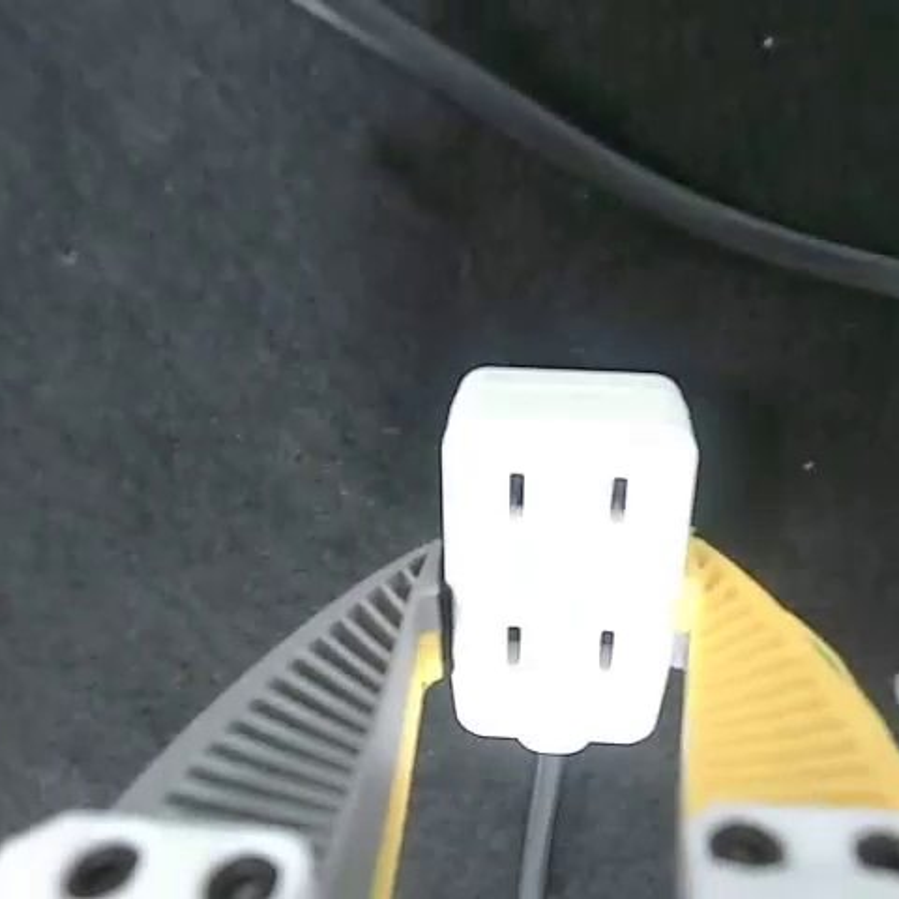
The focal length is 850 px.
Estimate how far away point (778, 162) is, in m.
0.108
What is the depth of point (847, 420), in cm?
11.9
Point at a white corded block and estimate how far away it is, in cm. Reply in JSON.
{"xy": [570, 467], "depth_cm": 9.6}
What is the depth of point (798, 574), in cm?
12.8
